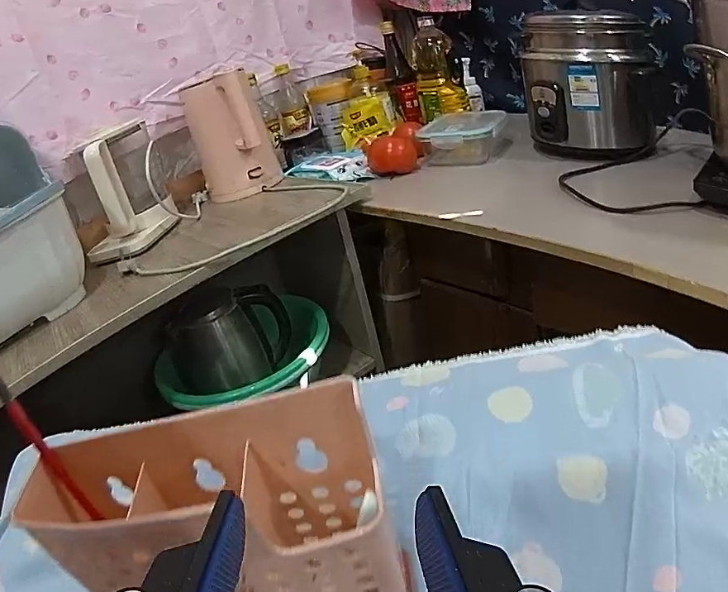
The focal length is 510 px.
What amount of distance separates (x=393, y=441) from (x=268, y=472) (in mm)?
141

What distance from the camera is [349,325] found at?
101.3cm

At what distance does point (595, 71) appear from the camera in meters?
0.725

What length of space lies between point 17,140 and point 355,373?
2.461ft

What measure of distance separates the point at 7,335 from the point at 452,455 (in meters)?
0.653

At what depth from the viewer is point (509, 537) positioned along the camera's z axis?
0.289 meters

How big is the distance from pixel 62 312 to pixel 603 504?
74.1cm

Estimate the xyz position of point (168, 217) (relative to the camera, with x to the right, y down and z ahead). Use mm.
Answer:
(-353, -152, 890)

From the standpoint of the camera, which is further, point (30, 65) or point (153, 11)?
point (153, 11)

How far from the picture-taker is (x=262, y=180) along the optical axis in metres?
0.954

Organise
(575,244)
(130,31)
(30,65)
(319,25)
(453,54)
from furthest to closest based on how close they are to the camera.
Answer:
(319,25) > (453,54) > (130,31) > (30,65) > (575,244)

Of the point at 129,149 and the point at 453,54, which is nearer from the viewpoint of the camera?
the point at 129,149

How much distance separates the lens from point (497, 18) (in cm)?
111.6

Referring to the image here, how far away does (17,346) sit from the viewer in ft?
2.075

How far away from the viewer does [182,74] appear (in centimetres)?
95.4

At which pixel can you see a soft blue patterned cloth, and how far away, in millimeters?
(658, 485), 281 millimeters

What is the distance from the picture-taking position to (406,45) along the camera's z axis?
3.523 feet

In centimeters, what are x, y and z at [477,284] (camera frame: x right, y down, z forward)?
(20.1, -2.4, 90.0)
